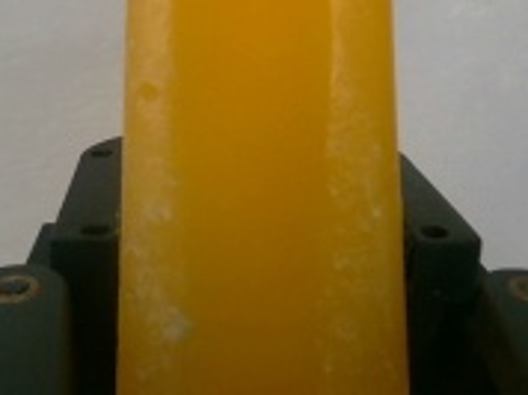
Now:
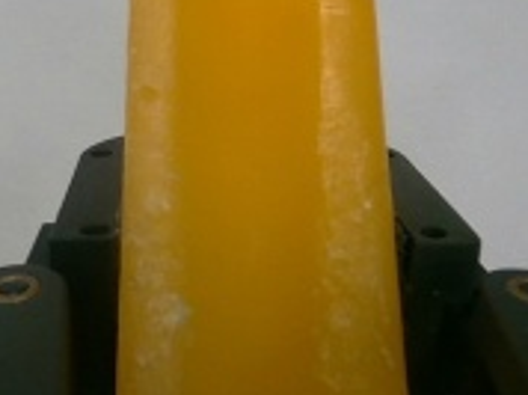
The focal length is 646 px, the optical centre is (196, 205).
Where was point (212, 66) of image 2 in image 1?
moved
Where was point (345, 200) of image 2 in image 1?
moved
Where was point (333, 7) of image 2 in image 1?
moved
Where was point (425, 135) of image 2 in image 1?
out of view
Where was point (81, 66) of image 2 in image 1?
out of view
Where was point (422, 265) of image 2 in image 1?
on the gripper
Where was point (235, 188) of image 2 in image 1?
moved
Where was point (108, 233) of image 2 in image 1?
on the gripper
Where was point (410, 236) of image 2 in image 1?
on the gripper
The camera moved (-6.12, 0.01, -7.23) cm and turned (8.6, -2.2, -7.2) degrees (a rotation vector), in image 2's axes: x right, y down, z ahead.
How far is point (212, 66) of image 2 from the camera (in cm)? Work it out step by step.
Same point in image 1: it moved, so can't triangulate
Estimated depth ≈ 8.1 cm
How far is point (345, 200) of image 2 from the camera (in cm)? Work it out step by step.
Same point in image 1: it moved, so can't triangulate
Estimated depth ≈ 7.7 cm
